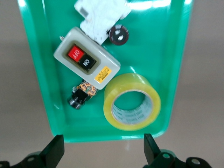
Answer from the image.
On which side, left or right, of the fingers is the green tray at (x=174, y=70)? The answer is right.
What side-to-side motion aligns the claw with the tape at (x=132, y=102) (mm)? Just about 55 millimetres right.
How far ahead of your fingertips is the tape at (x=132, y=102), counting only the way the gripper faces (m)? 0.151 metres along the approach axis.
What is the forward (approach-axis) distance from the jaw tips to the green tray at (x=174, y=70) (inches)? 4.0 inches along the approach axis.
